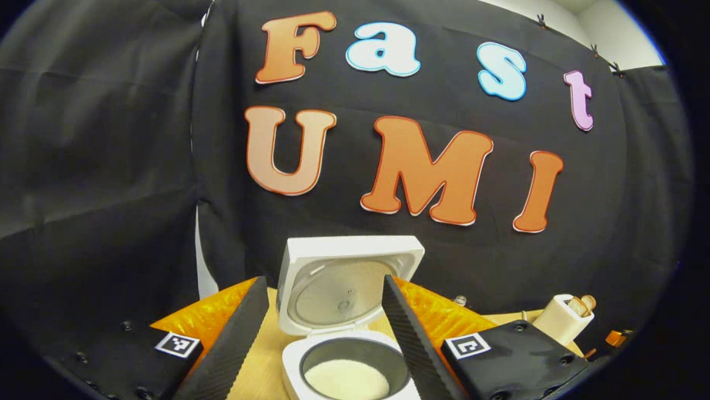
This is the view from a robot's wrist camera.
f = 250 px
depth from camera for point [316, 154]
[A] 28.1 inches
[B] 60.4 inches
[A]
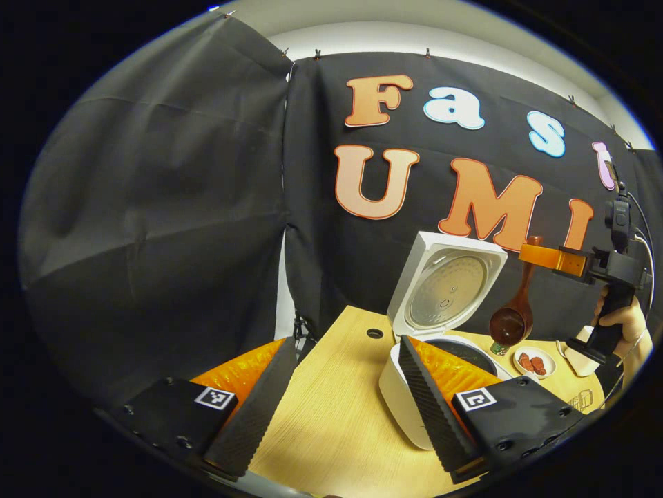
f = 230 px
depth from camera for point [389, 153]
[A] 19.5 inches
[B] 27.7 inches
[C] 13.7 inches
[B]
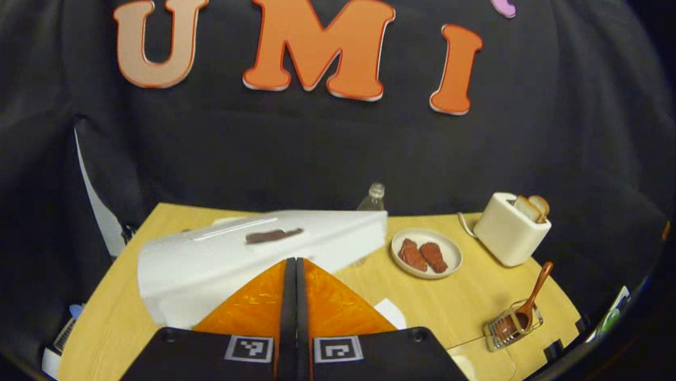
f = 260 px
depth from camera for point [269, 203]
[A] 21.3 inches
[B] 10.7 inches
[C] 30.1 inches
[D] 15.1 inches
[C]
